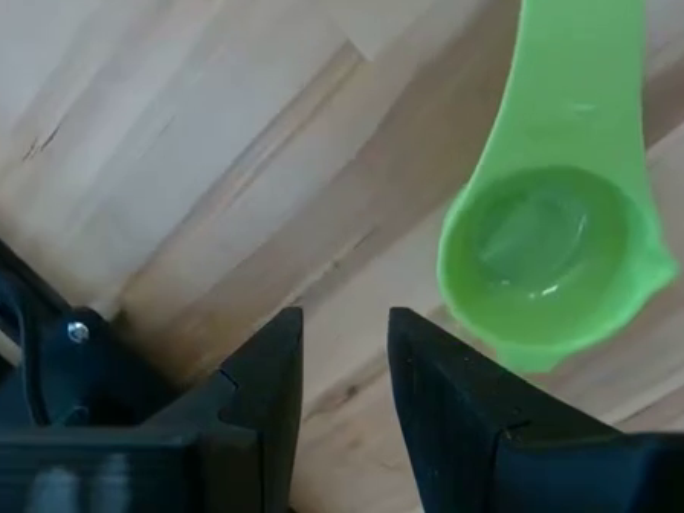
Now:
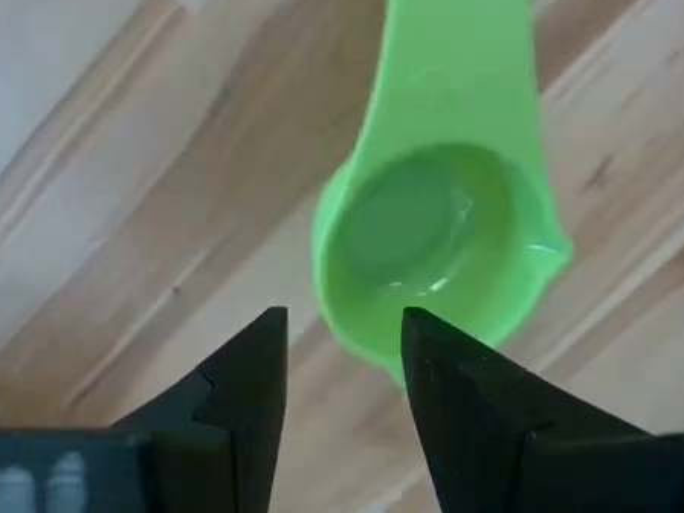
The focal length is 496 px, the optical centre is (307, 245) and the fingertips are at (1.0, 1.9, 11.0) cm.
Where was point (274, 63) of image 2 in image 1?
[428, 95]
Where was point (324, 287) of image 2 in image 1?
[444, 278]
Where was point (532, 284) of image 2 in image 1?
[633, 296]
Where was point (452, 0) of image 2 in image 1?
[569, 52]
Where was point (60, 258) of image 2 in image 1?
[262, 225]
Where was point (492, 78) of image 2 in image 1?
[601, 115]
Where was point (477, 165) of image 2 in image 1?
[591, 187]
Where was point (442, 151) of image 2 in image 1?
[556, 173]
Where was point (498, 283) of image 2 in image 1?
[605, 292]
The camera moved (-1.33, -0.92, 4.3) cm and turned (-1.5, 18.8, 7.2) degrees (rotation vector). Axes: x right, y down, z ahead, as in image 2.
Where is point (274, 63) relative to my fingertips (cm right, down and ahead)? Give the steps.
Match in image 1: (428, 95)
Lens distortion: small
With the camera's turn undone = (428, 95) rotated by (1.5, -18.8, -7.2) degrees = (243, 80)
Shift in x = 243 − 274 = -31 px
Pixels from centre = 243 − 307 = -64 px
Depth = (focal length × move right − pixels from centre × move ahead) / shift = (496 × (-1.33) − (-64) × 4.3) / (-31) = (-659.68 − (-275.2)) / (-31) = -384.48 / (-31) = 12.4 cm
Right of the camera = (x − centre x) × depth / focal length = (274 − 307) × 12.4 / 496 = -0.8 cm
Down from the camera = (y − centre y) × depth / focal length = (63 − 245) × 12.4 / 496 = -4.6 cm
From the fingertips = (right, down, depth) − fingertips = (-0.8, -4.6, 12.4) − (1.0, 1.9, 11.0) = (-1.8, -6.5, 1.4) cm
Between the fingers? no
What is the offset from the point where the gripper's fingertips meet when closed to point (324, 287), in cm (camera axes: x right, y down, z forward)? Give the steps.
Match in image 1: (444, 278)
Lens distortion: small
With the camera's turn undone = (444, 278) rotated by (1.5, -18.8, -7.2) degrees = (280, 257)
Shift in x = 280 − 324 = -44 px
Pixels from centre = 280 − 307 = -27 px
Depth = (focal length × move right − pixels from centre × move ahead) / shift = (496 × (-1.33) − (-27) × 4.3) / (-44) = (-659.68 − (-116.1)) / (-44) = -543.58 / (-44) = 12.4 cm
Right of the camera = (x − centre x) × depth / focal length = (324 − 307) × 12.4 / 496 = 0.4 cm
Down from the camera = (y − centre y) × depth / focal length = (287 − 245) × 12.4 / 496 = 1.1 cm
From the fingertips = (right, down, depth) − fingertips = (0.4, 1.1, 12.4) − (1.0, 1.9, 11.0) = (-0.6, -0.8, 1.4) cm
Between the fingers? no
